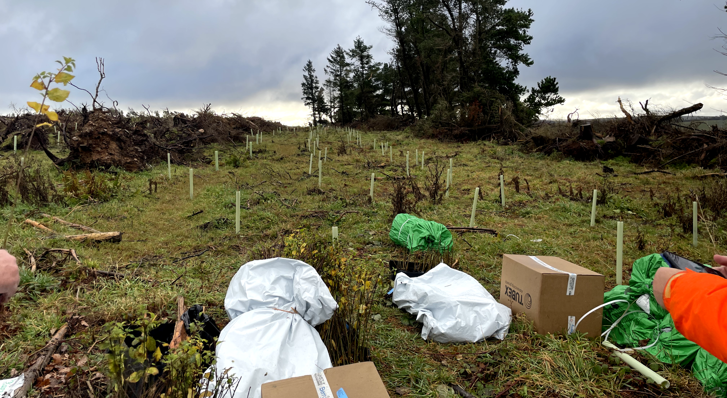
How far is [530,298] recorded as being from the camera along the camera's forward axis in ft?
9.71

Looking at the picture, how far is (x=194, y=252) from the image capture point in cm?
504

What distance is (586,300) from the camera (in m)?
2.86

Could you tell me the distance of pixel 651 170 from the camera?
33.9ft

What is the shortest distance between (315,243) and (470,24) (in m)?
23.8

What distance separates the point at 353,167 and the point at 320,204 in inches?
209

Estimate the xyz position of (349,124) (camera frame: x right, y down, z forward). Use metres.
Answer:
(-1.65, -8.42, 40.81)

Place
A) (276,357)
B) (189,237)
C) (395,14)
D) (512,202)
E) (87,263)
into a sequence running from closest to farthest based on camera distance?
1. (276,357)
2. (87,263)
3. (189,237)
4. (512,202)
5. (395,14)

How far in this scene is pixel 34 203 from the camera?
21.4 feet

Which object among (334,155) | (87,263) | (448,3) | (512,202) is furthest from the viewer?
(448,3)

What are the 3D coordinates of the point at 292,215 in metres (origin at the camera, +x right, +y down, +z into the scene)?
(-1.35, 0.32, 6.84)

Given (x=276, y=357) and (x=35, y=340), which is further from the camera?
(x=35, y=340)

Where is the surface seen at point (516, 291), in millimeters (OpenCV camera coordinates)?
(1363, 818, 3188)

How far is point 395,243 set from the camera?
5.37m

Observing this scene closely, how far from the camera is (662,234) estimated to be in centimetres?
570

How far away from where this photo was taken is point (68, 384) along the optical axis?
1.89m

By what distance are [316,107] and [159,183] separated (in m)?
40.9

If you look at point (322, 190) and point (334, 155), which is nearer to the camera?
point (322, 190)

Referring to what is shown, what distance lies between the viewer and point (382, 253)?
5090mm

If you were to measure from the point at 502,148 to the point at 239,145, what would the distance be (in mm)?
12570

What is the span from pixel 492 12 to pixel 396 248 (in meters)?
21.9

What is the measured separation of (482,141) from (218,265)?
56.2 feet

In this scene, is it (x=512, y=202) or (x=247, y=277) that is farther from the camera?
(x=512, y=202)
